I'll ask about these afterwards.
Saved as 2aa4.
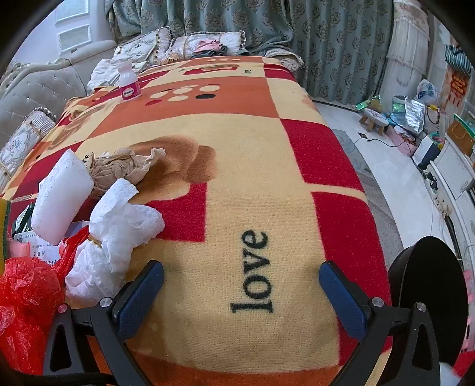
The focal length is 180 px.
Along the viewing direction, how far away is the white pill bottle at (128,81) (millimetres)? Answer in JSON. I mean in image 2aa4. {"answer_mm": 285}
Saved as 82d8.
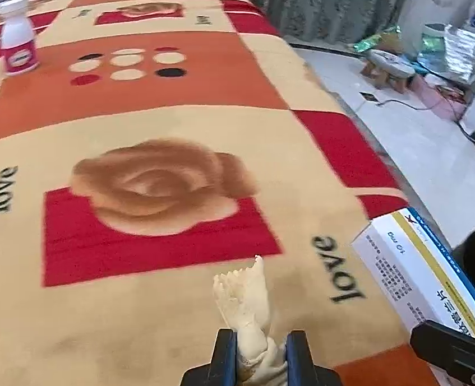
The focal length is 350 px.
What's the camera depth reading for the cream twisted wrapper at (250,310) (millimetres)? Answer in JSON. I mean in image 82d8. {"answer_mm": 116}
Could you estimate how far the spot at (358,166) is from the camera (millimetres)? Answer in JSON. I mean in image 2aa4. {"answer_mm": 905}
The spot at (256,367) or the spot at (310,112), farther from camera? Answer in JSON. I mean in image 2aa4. {"answer": "spot at (310,112)"}
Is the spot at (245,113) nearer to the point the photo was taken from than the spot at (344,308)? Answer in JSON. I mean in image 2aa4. {"answer": false}
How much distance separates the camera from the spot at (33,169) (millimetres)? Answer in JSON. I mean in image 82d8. {"answer_mm": 258}
